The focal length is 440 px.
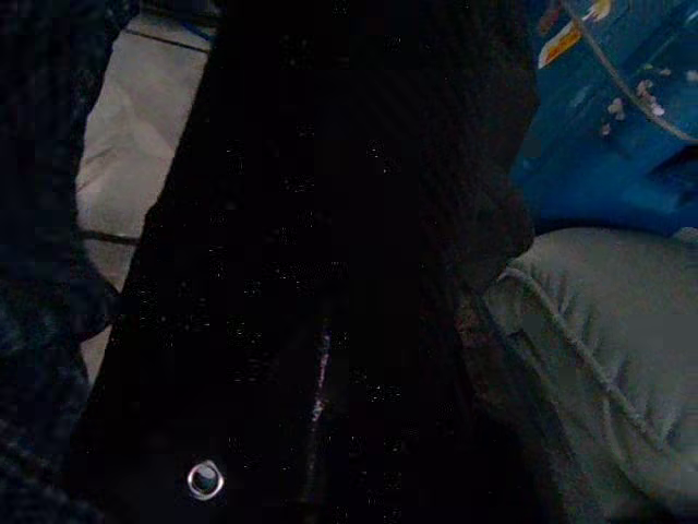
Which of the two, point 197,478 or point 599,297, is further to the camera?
point 599,297

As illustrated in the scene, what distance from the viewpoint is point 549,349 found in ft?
1.162

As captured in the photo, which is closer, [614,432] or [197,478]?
[197,478]

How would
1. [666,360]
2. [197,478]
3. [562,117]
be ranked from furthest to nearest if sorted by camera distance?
[562,117], [666,360], [197,478]

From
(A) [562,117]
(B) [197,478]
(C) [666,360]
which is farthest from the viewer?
(A) [562,117]

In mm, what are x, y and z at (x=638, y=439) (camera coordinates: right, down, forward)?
(192, 121, 292)

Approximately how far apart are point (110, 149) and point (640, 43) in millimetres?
891

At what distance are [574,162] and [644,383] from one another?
0.646ft

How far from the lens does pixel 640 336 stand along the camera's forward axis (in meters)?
0.301

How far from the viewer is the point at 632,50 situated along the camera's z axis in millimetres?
340

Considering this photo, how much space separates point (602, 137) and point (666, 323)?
0.159 metres

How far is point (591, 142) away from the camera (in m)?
0.375

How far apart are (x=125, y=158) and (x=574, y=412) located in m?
0.879

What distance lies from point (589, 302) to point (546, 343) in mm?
49

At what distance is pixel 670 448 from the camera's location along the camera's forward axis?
277 millimetres

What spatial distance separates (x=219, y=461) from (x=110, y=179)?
911 millimetres

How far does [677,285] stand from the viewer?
0.326m

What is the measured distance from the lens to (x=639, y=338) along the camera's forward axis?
0.984ft

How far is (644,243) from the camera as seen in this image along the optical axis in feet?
1.199

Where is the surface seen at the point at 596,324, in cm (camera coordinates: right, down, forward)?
(17.9, 4.9, 32.0)

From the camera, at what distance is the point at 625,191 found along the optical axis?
0.370 meters

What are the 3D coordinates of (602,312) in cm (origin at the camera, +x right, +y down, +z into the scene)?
(18.5, 4.1, 32.1)

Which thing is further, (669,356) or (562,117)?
(562,117)
